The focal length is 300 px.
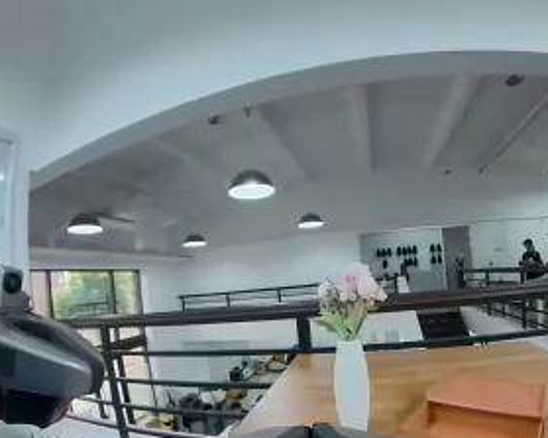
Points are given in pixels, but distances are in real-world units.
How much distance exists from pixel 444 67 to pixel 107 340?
2625 millimetres

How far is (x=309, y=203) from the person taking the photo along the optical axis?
672.5 centimetres

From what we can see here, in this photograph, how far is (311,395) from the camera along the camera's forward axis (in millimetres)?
772

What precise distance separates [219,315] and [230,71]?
1.348 metres

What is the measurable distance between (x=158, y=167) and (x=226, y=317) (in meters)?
4.599

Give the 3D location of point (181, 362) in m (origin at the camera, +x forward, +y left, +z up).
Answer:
(5.394, 1.899, -2.765)

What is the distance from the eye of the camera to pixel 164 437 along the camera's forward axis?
5.263ft

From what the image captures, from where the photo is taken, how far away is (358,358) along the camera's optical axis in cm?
54.1

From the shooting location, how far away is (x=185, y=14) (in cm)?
186.8

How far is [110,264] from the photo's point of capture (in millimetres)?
6394

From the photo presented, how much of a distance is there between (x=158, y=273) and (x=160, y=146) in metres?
4.021

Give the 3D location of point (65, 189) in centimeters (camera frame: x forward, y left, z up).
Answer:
(509.1, 381.1, 65.8)

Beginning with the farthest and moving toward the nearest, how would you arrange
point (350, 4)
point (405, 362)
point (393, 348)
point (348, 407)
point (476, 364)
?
1. point (350, 4)
2. point (393, 348)
3. point (405, 362)
4. point (476, 364)
5. point (348, 407)

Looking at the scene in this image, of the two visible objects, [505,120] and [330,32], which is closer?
[330,32]

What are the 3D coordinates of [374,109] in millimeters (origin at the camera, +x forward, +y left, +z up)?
(4552, -1536, 1785)

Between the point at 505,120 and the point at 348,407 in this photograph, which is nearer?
the point at 348,407

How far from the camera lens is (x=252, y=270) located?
6.982m

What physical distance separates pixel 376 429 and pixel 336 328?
10.14 inches

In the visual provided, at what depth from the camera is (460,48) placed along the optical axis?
1.311 metres

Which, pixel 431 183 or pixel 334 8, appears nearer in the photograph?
pixel 334 8

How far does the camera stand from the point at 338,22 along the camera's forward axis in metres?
1.525

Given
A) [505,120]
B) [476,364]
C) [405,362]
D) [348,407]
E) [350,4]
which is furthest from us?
[505,120]

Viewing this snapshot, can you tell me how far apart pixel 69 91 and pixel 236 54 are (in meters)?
1.480
